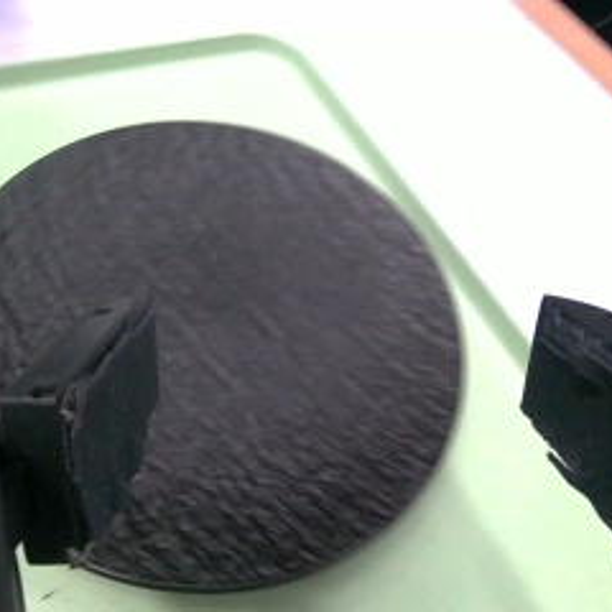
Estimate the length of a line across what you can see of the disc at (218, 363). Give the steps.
Real span ≈ 20.6 cm
Edges: (29, 167), (379, 531)
Span in pixels = sqrt((379 - 29)^2 + (531 - 167)^2) = 505 px
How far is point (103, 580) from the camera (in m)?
0.18
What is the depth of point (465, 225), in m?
0.31
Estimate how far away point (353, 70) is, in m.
0.37
